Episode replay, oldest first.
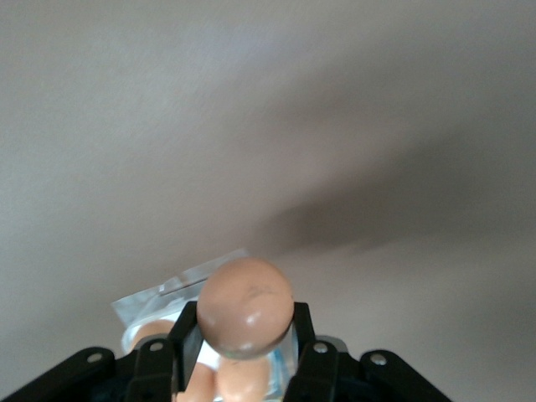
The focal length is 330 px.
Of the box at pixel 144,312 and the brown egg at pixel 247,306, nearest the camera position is the brown egg.
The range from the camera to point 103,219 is 254 mm.
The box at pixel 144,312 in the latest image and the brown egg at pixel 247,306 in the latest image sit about 167 mm from each other.
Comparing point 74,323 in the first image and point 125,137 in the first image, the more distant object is point 74,323 in the first image.
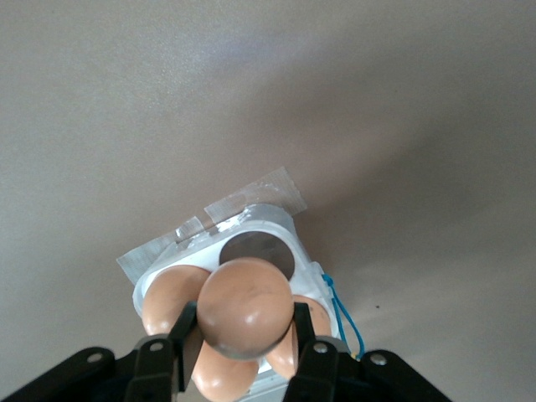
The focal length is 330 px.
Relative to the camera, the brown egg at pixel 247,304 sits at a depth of 135 mm.
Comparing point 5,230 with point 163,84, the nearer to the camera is point 163,84.
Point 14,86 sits 187 mm from the camera.
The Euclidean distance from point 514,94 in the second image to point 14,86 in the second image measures 283 mm.
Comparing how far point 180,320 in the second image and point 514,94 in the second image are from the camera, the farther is point 514,94 in the second image.
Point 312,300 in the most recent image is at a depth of 180 mm.
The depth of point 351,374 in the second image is 108 mm.
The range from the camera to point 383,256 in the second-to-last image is 249 mm.
